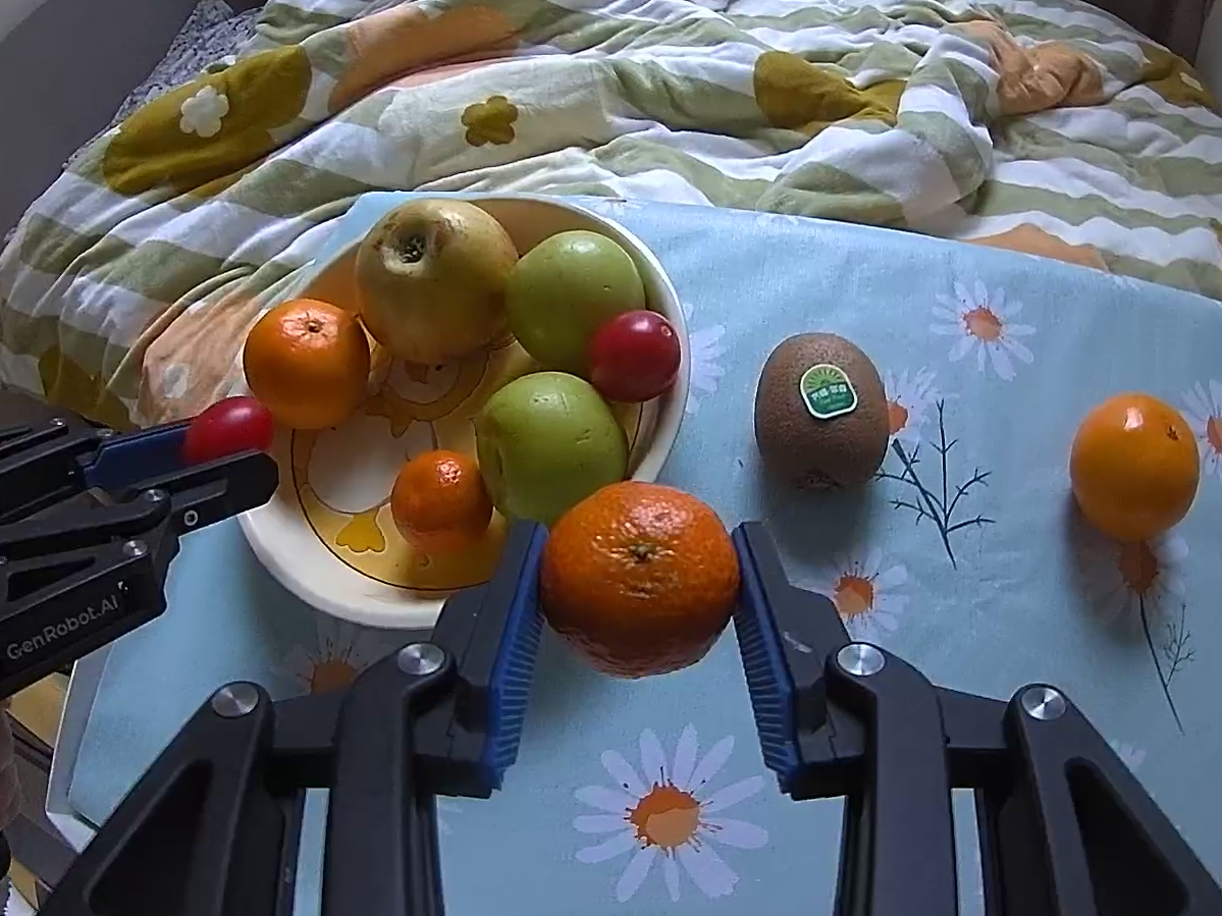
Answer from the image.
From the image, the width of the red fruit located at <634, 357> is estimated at three centimetres.
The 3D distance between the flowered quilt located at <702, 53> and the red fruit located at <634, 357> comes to fifty-eight centimetres.
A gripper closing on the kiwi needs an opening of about five centimetres.
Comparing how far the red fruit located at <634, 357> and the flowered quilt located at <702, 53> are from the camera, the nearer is the red fruit.
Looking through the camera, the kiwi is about twenty-one centimetres away.
